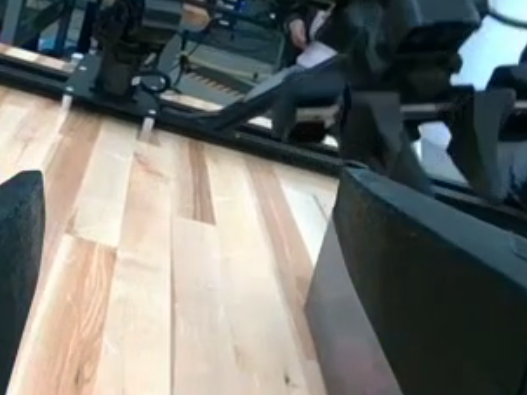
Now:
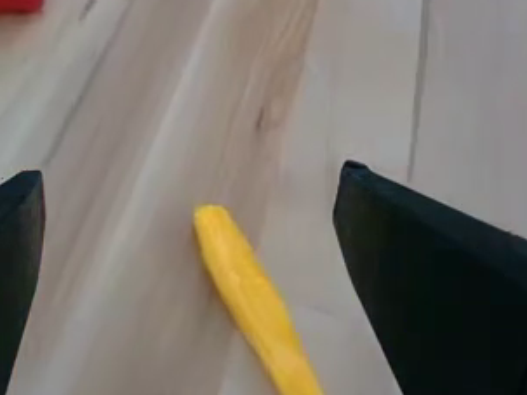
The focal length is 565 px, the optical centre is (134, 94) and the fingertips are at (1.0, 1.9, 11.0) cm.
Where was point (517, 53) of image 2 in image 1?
[224, 335]
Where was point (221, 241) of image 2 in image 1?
out of view
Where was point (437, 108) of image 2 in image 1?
[183, 368]
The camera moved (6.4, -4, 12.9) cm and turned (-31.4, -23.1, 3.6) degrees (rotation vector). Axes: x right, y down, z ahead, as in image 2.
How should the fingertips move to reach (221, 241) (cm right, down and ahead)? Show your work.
Match in image 1: out of view, so can't triangulate
Depth by eye: about 17.3 cm
Right of the camera = (x - centre x) * depth / focal length = (221 - 134) * 17.3 / 565 = 2.7 cm
Down from the camera = (y - centre y) * depth / focal length = (241 - 94) * 17.3 / 565 = 4.5 cm
From the fingertips = (right, down, depth) - fingertips = (2.7, 4.5, 17.3) - (1.0, 1.9, 11.0) = (1.7, 2.6, 6.3) cm
Between the fingers? no
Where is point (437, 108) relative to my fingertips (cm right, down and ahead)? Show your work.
Match in image 1: (183, 368)
Lens distortion: small
With the camera's turn undone = (183, 368) rotated by (31.4, 23.1, -3.6) degrees = (430, 36)
Parallax in y = 36 - 108 = -72 px
Pixels from centre = 36 - 94 = -58 px
Depth = (focal length * move down - pixels from centre * move ahead) / parallax = (565 * (-4) - (-58) * 12.9) / (-72) = (-2260 - (-748.2)) / (-72) = -1511.8 / (-72) = 21.0 cm
Right of the camera = (x - centre x) * depth / focal length = (437 - 134) * 21.0 / 565 = 11.3 cm
Down from the camera = (y - centre y) * depth / focal length = (108 - 94) * 21.0 / 565 = 0.5 cm
From the fingertips = (right, down, depth) - fingertips = (11.3, 0.5, 21.0) - (1.0, 1.9, 11.0) = (10.3, -1.4, 10.0) cm
Between the fingers? no
